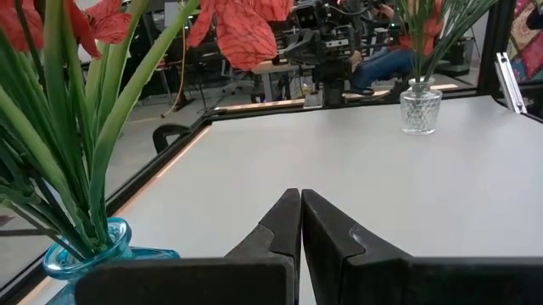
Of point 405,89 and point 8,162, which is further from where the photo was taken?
point 405,89

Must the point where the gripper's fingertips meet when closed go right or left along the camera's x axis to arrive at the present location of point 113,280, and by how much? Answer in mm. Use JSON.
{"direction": "left", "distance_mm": 31}

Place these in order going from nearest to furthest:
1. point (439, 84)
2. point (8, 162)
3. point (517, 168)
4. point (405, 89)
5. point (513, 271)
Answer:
point (513, 271) → point (8, 162) → point (517, 168) → point (405, 89) → point (439, 84)

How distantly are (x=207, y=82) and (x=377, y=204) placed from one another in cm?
472.4

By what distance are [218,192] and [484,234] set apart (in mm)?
350

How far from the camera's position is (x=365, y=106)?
2.347ft

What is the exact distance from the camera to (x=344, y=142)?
542 millimetres

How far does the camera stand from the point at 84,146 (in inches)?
5.11

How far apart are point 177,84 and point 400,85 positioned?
462.3 cm

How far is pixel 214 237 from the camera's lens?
1.147 ft

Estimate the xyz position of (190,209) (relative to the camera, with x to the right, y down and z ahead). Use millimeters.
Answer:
(-126, 82, 413)

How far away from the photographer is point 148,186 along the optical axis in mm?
497

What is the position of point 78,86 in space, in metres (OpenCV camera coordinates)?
(-0.083, -0.029, 0.115)

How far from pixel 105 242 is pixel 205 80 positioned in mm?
4837

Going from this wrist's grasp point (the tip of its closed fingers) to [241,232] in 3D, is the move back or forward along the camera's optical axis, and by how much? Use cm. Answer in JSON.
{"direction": "forward", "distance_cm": 24.1}

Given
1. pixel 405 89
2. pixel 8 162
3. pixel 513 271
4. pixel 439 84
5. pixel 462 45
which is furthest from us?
pixel 462 45

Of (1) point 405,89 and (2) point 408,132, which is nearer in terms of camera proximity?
(2) point 408,132

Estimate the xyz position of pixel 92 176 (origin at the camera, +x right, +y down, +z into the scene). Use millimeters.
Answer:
(-89, 11, 134)

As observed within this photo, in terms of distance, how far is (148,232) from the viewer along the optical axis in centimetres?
37.9

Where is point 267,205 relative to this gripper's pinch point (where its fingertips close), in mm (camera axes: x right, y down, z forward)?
(-19, 53, 285)

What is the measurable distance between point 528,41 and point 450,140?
315.2cm

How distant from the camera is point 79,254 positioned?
162 millimetres

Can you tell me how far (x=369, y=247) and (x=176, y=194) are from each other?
0.443 meters

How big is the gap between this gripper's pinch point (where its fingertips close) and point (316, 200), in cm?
1.7

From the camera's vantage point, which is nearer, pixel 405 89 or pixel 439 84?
pixel 405 89

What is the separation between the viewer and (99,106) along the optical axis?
0.410 ft

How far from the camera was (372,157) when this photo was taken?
18.73 inches
